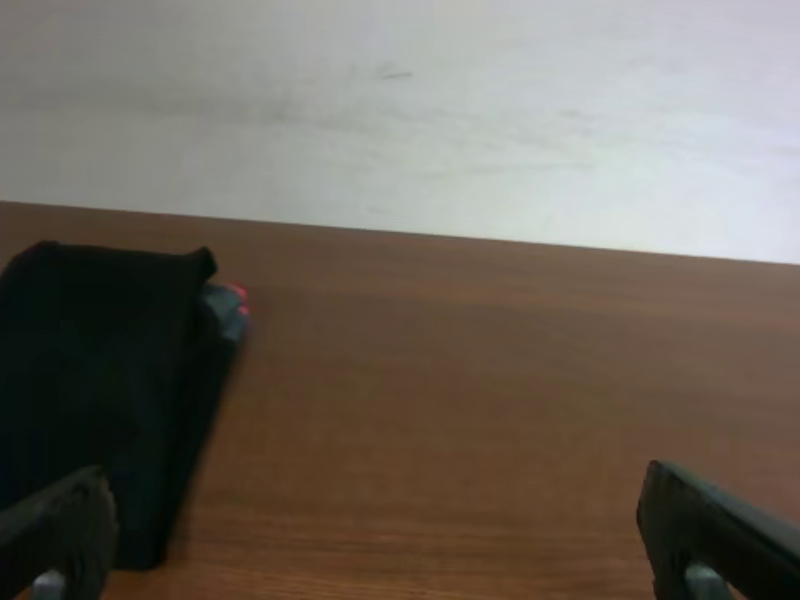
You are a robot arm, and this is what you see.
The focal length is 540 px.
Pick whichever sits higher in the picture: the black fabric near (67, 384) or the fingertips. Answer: the black fabric near (67, 384)
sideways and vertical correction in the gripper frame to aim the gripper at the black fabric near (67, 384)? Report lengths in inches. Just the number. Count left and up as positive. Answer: (+7.3, -4.3)
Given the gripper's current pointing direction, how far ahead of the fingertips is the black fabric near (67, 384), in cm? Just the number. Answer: 19.0
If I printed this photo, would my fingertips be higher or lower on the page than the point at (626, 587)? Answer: higher
